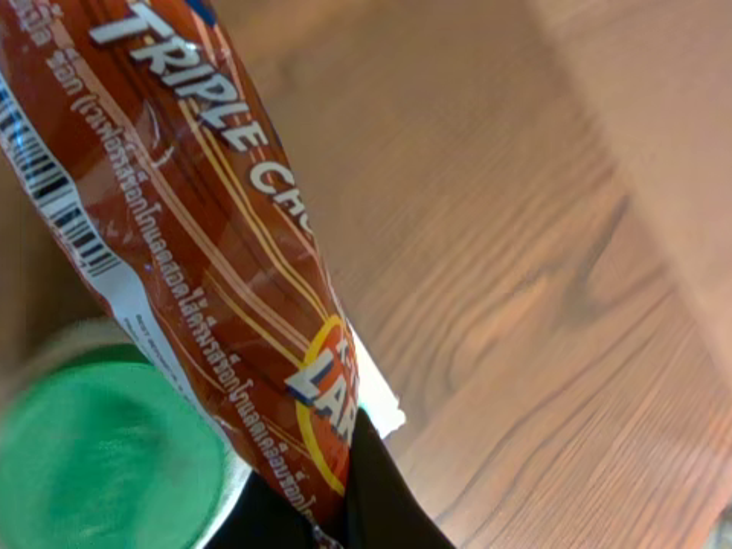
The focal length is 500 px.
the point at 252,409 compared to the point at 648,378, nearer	point at 252,409
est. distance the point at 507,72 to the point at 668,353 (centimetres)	23.9
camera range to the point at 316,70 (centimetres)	23.7
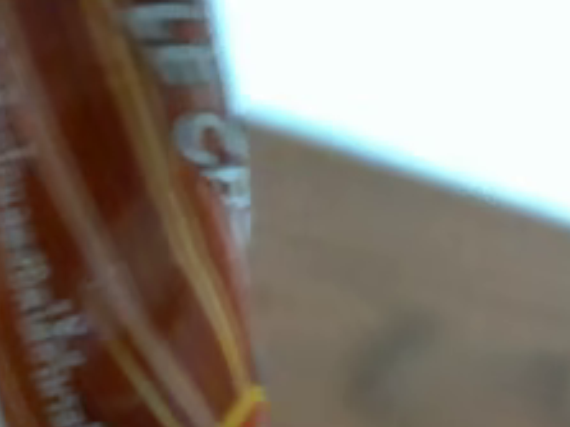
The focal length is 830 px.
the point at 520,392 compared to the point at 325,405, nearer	point at 325,405
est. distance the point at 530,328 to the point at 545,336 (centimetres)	0.9
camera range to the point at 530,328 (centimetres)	35.1
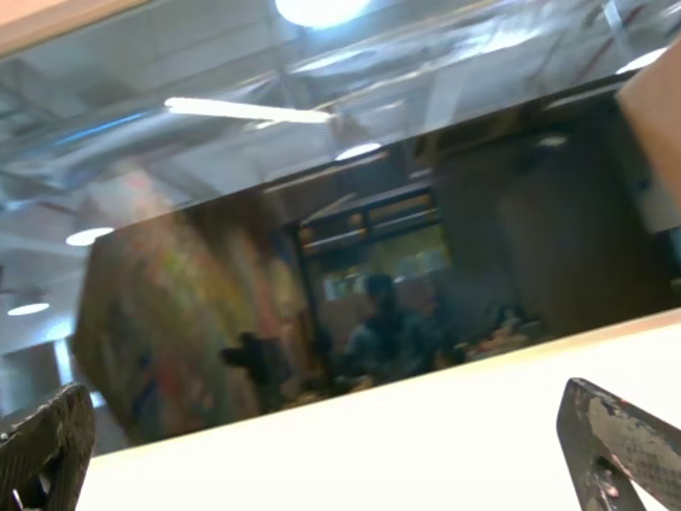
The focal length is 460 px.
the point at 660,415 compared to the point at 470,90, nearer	point at 660,415
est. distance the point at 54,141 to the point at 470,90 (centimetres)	226.5
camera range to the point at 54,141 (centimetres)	245.8
